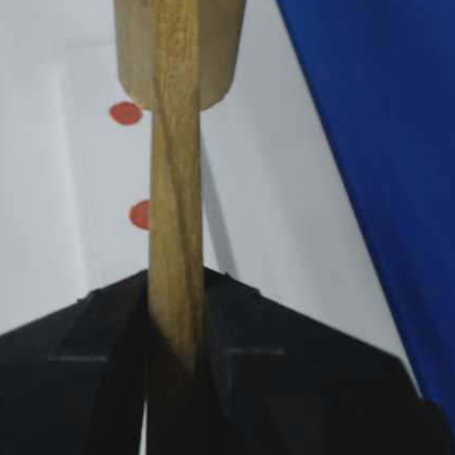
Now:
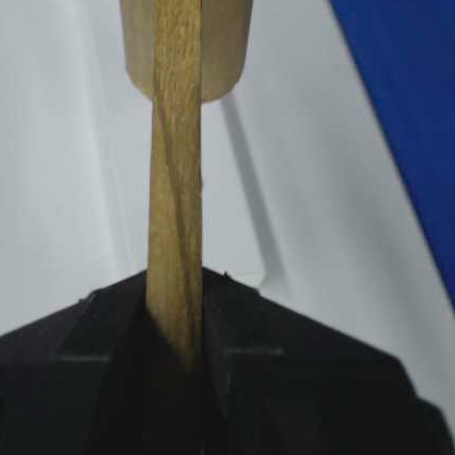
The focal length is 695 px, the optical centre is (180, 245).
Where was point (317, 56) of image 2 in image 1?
[310, 184]
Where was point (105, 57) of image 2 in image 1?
[95, 193]
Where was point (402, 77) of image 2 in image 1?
[395, 204]
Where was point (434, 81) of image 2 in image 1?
[427, 209]
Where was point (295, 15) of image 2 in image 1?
[287, 139]
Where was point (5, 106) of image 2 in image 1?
out of view
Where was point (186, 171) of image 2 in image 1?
moved
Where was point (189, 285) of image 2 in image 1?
on the gripper
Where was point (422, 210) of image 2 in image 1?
[417, 351]
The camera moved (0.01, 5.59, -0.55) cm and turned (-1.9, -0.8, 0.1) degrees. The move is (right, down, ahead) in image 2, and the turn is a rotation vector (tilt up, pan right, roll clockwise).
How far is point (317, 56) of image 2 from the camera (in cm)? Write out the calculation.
Match in image 1: (310, 184)
Lens distortion: small
Corrected for the turn = (310, 184) rotated by (1.9, 0.8, -0.1) degrees = (320, 160)
Disparity in y = 160 − 56 = 104 px
Pixels from centre = 160 − 245 = -85 px
Depth = (focal length × move down − pixels from centre × move ahead) ÷ disparity = (695 × 5.59 − (-85) × (-0.55)) ÷ 104 = (3885.05 − 46.75) ÷ 104 = 3838.3 ÷ 104 = 36.9 cm
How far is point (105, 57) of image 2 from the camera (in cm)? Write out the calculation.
Match in image 1: (95, 193)
Lens distortion: small
Corrected for the turn = (95, 193) rotated by (1.9, 0.8, -0.1) degrees = (104, 170)
Disparity in y = 170 − 57 = 113 px
Pixels from centre = 170 − 245 = -75 px
Depth = (focal length × move down − pixels from centre × move ahead) ÷ disparity = (695 × 5.59 − (-75) × (-0.55)) ÷ 113 = (3885.05 − 41.25) ÷ 113 = 3843.8 ÷ 113 = 34.0 cm
